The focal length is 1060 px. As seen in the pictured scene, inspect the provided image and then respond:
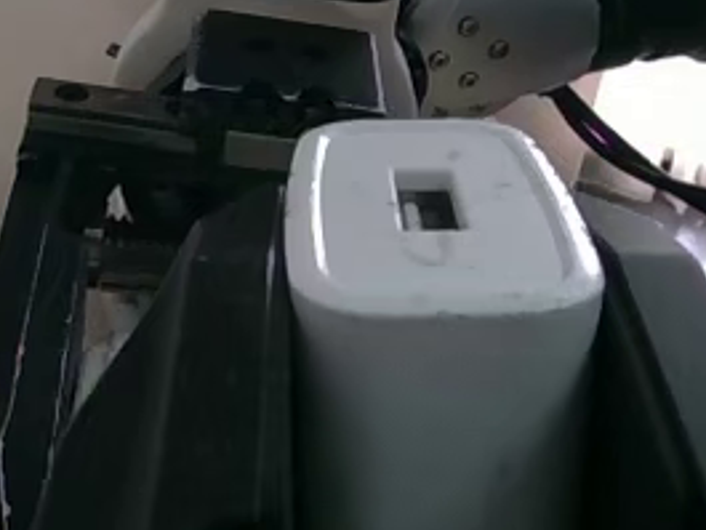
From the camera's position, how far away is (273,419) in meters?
0.066

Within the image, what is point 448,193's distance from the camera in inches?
3.42

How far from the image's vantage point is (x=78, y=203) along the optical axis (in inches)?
7.06

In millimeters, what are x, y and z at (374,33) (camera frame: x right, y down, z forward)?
(4, -46, 203)

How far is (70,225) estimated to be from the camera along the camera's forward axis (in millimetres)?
174

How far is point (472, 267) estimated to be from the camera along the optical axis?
0.246ft

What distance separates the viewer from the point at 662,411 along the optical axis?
0.067 meters

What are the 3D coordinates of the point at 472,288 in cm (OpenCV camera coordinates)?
(0.8, 0.2, 7.3)

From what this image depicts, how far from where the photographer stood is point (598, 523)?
0.249ft

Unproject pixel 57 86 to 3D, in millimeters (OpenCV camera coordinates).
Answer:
(-55, -33, 190)

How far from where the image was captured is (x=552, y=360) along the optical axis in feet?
0.240

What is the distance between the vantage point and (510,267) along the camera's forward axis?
75 millimetres
